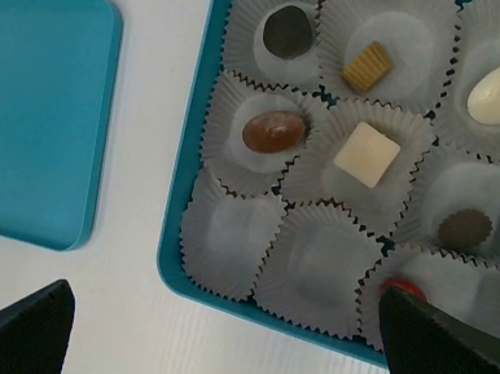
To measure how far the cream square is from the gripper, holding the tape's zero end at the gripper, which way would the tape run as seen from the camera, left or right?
right
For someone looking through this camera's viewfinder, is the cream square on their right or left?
right
